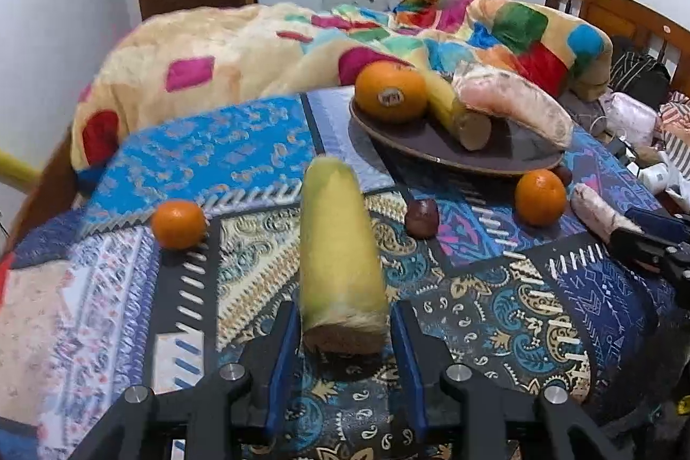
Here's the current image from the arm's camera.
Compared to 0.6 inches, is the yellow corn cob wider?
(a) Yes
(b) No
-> a
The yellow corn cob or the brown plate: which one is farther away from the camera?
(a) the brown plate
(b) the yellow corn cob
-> a
